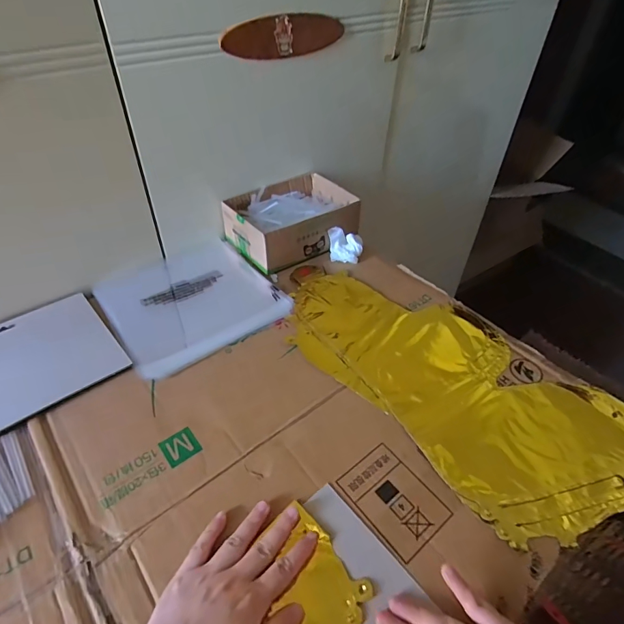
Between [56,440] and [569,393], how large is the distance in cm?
56.3

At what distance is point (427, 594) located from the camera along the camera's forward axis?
0.338 m

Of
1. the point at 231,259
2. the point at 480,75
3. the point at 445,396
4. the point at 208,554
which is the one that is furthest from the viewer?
the point at 480,75

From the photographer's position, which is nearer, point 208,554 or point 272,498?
point 208,554

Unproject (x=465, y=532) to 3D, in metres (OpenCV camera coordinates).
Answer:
(0.137, 0.196, 0.373)

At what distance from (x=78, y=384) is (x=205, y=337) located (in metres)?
0.149

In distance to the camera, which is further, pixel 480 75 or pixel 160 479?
pixel 480 75

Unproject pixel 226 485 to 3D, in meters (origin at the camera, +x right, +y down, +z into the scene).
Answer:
(-0.081, 0.163, 0.394)

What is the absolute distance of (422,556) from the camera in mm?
358

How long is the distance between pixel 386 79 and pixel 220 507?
2.350 feet

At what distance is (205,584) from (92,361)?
0.295 metres

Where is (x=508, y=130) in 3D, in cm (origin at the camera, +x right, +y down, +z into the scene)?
(53.3, -49.3, 113.3)

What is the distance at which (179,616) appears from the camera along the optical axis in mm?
295

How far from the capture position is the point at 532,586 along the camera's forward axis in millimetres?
346

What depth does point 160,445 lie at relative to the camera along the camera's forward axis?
0.422 metres

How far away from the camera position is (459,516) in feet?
1.250

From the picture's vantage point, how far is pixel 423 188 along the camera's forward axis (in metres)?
1.440

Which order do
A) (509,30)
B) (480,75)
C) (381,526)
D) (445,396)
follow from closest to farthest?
(381,526) → (445,396) → (509,30) → (480,75)

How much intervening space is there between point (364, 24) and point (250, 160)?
0.951 feet

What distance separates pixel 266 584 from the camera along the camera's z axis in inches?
12.58

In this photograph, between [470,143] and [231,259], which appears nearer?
[231,259]

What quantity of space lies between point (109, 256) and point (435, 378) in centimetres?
53.3

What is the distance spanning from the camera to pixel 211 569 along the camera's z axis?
326 millimetres
